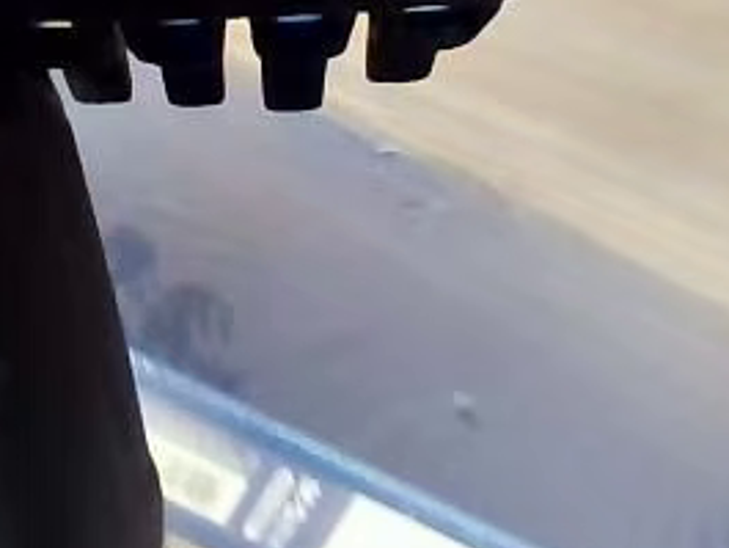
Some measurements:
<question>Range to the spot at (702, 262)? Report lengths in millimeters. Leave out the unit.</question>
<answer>399</answer>
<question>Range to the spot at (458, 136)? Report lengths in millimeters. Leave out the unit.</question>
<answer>395</answer>
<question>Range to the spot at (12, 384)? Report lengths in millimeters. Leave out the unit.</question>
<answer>59</answer>
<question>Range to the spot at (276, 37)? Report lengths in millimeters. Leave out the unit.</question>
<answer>102</answer>
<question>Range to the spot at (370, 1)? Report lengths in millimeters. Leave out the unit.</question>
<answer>62</answer>
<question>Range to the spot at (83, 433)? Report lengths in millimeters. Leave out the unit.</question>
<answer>68</answer>
